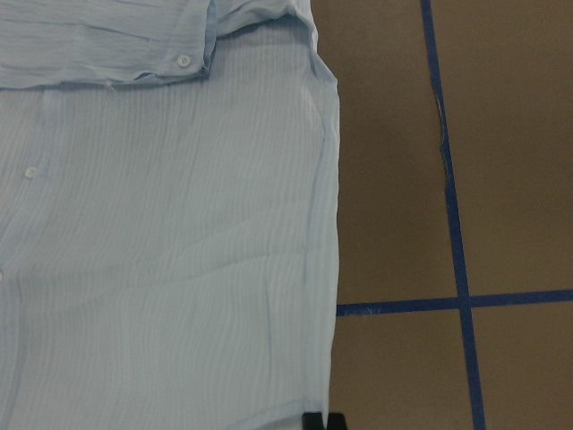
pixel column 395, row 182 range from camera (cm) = 38.0
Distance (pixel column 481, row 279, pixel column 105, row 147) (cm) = 35.1
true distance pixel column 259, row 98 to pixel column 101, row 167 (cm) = 15.2
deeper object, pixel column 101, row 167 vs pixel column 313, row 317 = pixel column 101, row 167
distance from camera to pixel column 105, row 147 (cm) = 36.8
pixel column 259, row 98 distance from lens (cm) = 37.9
